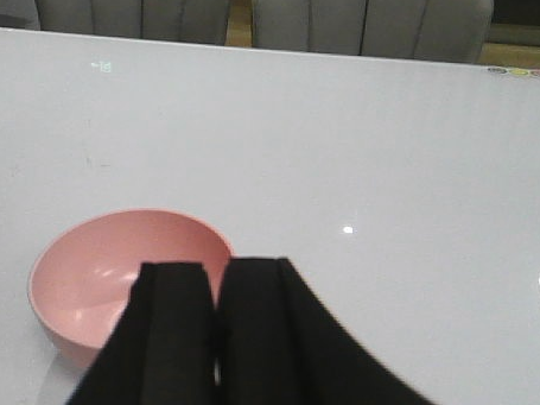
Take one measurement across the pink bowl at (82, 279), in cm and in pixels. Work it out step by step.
True span ~ 12.7 cm
Edge pixels: (40, 318), (210, 227)
Apparent span = sqrt((210 - 40)**2 + (318 - 227)**2) = 193 px
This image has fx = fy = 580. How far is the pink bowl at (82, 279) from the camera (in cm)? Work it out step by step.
Distance = focal length * true span / apparent span = 580 * 12.7 / 193 = 38.2 cm
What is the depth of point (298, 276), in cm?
10.7
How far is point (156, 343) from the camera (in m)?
0.09
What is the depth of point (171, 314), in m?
0.09
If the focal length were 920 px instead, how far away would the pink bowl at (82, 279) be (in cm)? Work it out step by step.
Distance = focal length * true span / apparent span = 920 * 12.7 / 193 = 60.5 cm
